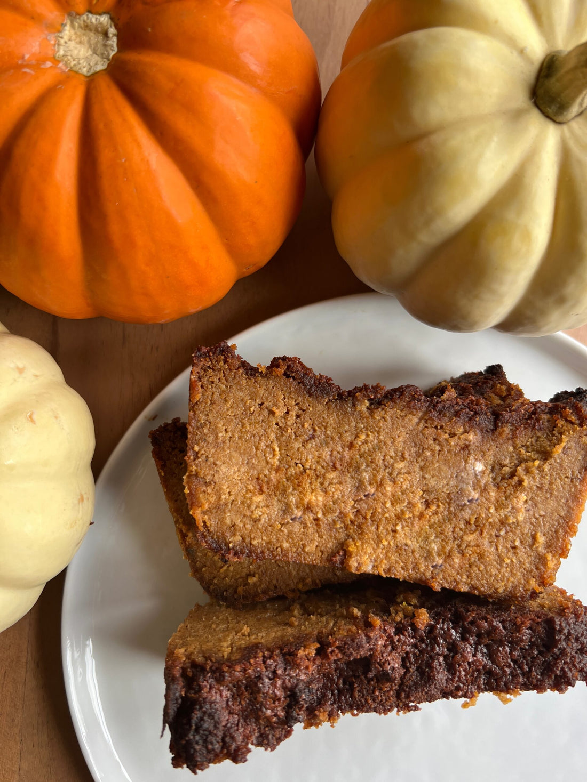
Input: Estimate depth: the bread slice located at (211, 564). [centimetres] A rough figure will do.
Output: 26
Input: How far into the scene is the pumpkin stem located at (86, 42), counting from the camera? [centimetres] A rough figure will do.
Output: 22
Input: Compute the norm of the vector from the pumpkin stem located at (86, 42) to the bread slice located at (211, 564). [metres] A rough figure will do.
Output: 0.14
